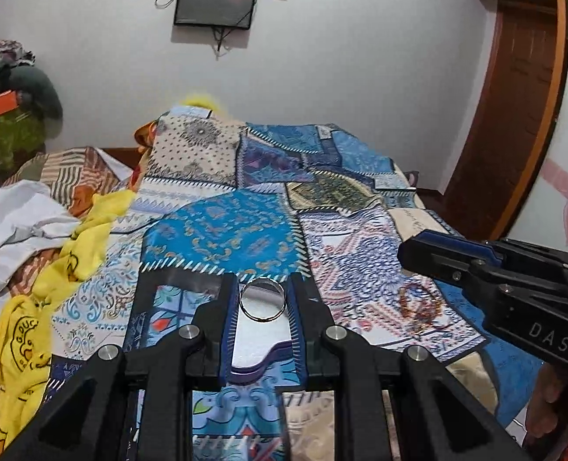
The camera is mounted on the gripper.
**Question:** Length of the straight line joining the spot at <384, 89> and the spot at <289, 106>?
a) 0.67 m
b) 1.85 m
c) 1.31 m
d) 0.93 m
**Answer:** a) 0.67 m

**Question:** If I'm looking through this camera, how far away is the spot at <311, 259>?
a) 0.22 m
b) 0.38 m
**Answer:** b) 0.38 m

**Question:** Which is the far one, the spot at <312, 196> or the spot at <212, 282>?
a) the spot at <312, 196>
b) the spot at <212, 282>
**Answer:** a) the spot at <312, 196>

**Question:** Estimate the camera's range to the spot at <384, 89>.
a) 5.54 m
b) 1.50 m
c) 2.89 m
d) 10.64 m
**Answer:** b) 1.50 m

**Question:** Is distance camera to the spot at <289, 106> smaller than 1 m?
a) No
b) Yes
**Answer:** a) No

